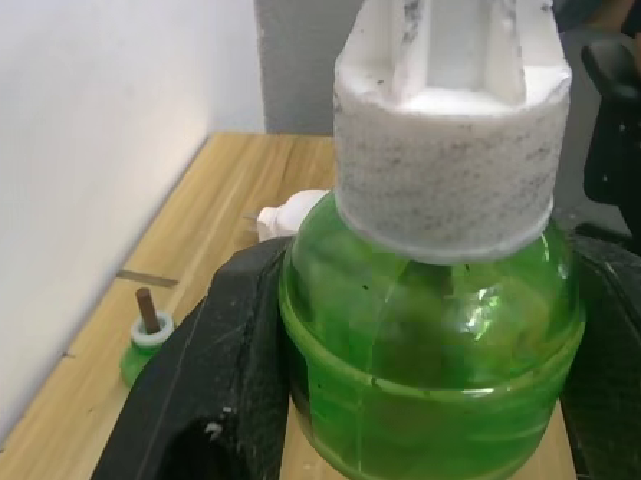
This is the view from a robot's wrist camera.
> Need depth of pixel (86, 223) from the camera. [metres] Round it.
0.37
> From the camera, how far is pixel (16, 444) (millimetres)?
312
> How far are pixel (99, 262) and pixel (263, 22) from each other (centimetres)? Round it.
43
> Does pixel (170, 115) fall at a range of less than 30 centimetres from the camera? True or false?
false
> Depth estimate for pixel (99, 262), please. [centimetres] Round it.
39
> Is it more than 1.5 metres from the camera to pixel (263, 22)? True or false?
false
